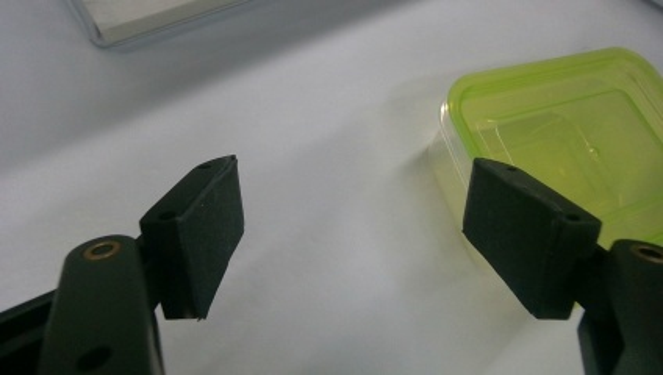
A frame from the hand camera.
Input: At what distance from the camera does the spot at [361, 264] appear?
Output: ~0.172 metres.
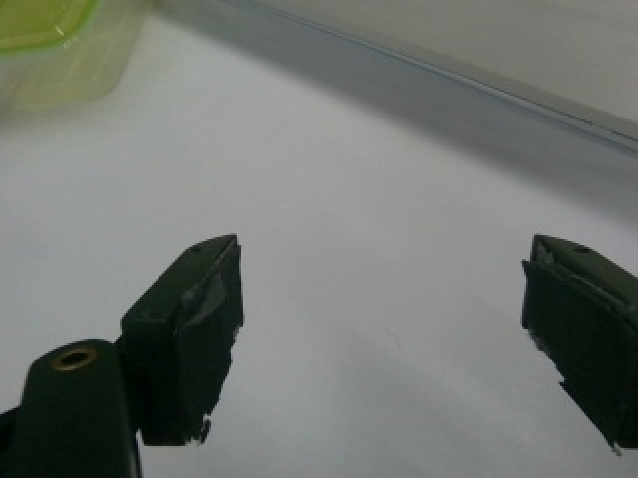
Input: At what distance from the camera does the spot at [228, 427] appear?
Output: ~0.176 metres.
